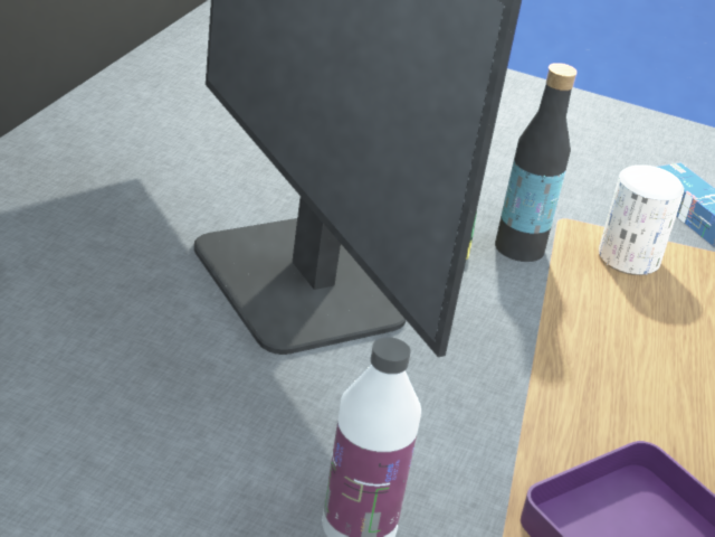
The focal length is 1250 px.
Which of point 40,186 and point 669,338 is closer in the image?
point 669,338

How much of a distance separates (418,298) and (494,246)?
1.228 ft

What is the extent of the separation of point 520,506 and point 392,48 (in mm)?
419

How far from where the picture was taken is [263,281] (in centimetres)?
133.2

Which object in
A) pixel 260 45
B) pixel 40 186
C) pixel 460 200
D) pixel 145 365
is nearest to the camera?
pixel 460 200

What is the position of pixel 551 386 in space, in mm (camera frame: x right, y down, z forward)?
(196, 119, 1262)

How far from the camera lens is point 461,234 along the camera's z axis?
1033 mm

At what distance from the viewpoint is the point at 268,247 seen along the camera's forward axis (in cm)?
138.6

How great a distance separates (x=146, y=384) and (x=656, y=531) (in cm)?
48.7

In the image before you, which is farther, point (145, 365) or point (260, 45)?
point (260, 45)

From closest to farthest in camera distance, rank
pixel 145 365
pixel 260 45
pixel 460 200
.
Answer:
pixel 460 200
pixel 145 365
pixel 260 45

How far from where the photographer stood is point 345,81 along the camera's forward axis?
3.828ft

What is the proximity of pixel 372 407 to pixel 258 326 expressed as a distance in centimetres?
32.2

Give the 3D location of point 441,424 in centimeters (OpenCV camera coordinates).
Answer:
(8.1, 14.9, 119.2)

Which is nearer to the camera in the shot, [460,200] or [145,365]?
[460,200]

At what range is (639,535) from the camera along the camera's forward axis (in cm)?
109.8

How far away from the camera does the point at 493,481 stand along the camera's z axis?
113.5cm

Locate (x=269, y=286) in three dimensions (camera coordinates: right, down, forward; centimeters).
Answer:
(-9.3, 2.0, 132.5)

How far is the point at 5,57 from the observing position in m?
1.482

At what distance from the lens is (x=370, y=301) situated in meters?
1.327

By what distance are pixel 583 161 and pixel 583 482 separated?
64.2 cm

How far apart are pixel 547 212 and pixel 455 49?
458mm

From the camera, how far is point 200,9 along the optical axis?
1929 mm
